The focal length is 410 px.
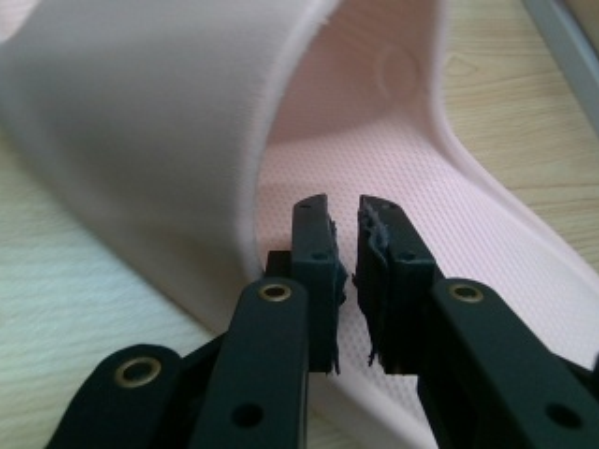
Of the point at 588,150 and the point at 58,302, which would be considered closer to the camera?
the point at 58,302

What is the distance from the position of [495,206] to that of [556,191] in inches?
1.71

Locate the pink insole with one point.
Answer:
(431, 158)

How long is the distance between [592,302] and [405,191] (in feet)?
0.300

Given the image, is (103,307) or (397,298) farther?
(103,307)

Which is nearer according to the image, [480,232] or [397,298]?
[397,298]

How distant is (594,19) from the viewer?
0.643 feet

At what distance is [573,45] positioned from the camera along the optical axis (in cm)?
20.0

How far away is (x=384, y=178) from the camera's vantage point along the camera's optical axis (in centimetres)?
13.9

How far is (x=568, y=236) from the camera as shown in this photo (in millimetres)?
172

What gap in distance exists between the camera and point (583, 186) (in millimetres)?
184

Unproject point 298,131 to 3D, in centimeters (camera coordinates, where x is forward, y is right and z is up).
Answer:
(14.4, 0.0, 3.3)

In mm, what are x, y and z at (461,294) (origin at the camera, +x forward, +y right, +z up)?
(73, 29, -13)

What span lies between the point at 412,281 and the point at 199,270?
0.051 m

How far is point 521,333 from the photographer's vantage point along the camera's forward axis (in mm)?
62

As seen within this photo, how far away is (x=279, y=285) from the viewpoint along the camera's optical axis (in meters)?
0.074

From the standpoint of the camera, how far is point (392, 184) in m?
0.139

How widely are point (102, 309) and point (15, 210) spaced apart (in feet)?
0.133
